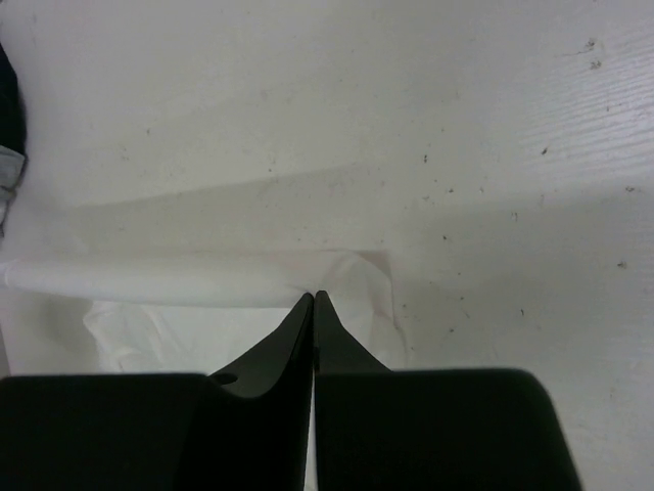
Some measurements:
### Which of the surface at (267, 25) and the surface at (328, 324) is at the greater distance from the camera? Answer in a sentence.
I think the surface at (267, 25).

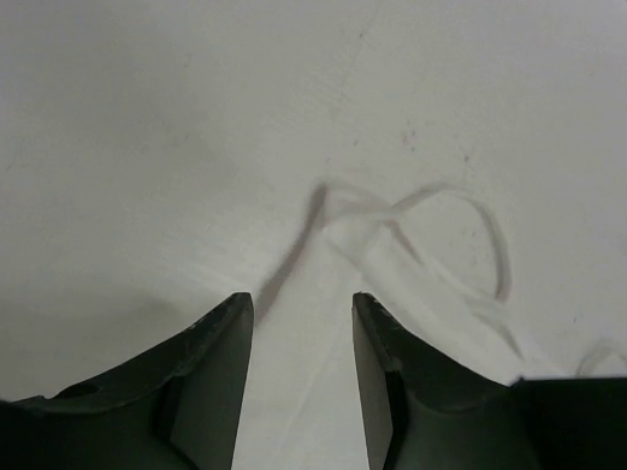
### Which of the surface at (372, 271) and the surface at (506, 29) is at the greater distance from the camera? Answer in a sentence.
I think the surface at (506, 29).

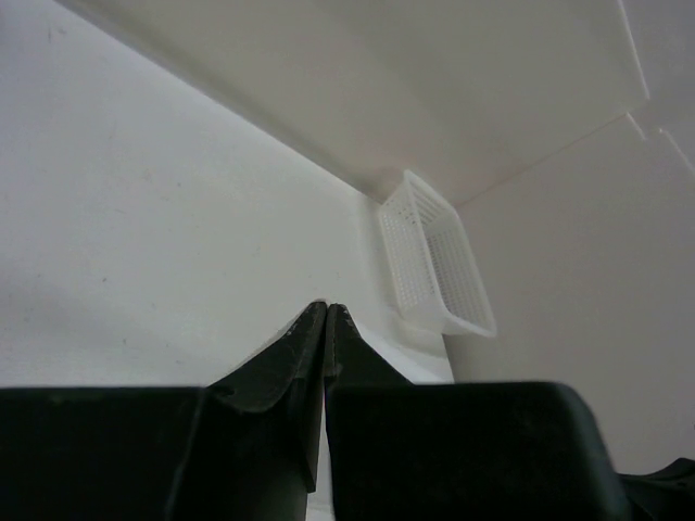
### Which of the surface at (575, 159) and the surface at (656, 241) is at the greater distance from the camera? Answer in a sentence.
I think the surface at (575, 159).

